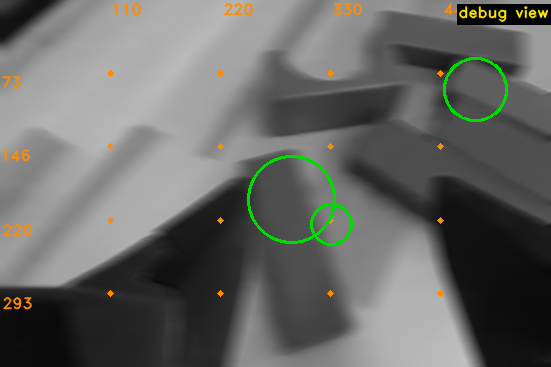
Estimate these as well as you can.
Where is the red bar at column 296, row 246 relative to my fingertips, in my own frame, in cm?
Left by 1.3 cm, down by 4.6 cm, forward by 4.4 cm.

